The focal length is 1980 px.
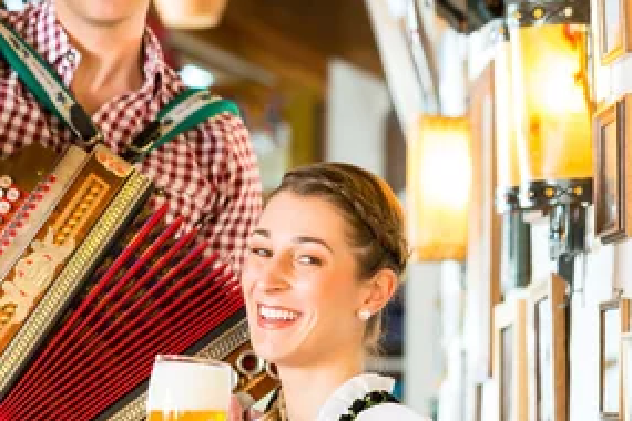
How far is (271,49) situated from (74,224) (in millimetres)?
12806

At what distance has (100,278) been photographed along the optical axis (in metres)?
2.74

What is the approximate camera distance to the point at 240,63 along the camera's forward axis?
53.8ft

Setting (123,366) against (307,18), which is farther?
(307,18)

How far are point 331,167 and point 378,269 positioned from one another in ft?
0.47

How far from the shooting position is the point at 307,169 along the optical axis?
245 centimetres

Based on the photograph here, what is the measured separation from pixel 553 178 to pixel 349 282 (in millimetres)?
648

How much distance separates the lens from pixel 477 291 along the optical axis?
4362 mm

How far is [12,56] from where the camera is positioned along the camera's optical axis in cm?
280

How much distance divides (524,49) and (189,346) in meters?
0.70

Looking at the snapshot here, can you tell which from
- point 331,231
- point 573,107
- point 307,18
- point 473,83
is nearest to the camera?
point 331,231

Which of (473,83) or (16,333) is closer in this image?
(16,333)

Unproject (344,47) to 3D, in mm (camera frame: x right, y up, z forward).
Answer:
(194, 1100, 13426)

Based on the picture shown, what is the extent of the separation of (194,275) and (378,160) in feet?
41.0

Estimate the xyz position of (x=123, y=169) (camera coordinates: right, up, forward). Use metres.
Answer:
(-0.27, 0.06, 2.72)

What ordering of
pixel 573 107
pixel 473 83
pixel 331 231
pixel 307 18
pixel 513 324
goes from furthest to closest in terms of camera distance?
pixel 307 18 > pixel 473 83 > pixel 513 324 > pixel 573 107 > pixel 331 231

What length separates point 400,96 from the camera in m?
5.89

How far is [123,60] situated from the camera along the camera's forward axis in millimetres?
2977

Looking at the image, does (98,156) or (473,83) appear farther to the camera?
(473,83)

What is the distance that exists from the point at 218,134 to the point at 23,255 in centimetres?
44

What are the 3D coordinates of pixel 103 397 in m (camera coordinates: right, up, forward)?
(-0.29, -0.26, 2.72)

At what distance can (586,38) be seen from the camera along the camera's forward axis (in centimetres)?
299

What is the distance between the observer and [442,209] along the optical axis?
15.3 feet
